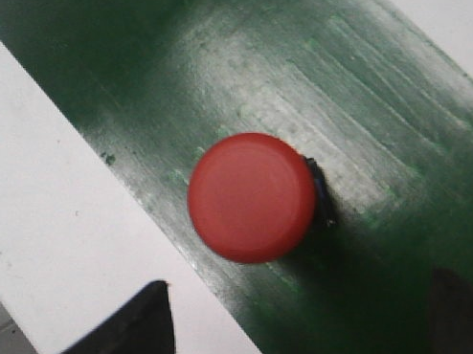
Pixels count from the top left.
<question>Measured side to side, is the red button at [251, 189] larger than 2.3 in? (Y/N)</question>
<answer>N</answer>
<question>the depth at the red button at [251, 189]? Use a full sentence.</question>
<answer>Looking through the camera, the red button at [251, 189] is about 12.9 cm away.</answer>
